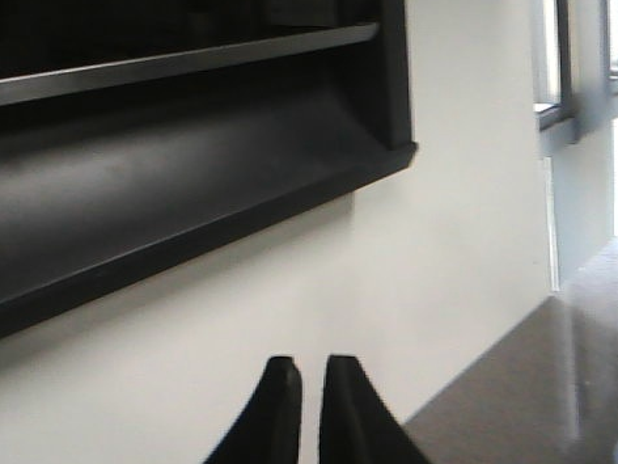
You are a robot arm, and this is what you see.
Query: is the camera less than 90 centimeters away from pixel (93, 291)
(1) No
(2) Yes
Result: (2) Yes
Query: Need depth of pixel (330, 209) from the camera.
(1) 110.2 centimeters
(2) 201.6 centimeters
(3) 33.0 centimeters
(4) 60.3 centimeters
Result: (4) 60.3 centimeters
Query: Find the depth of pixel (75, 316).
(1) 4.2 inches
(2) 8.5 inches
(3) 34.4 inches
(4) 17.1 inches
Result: (4) 17.1 inches
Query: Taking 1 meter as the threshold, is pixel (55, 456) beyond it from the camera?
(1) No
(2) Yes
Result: (1) No
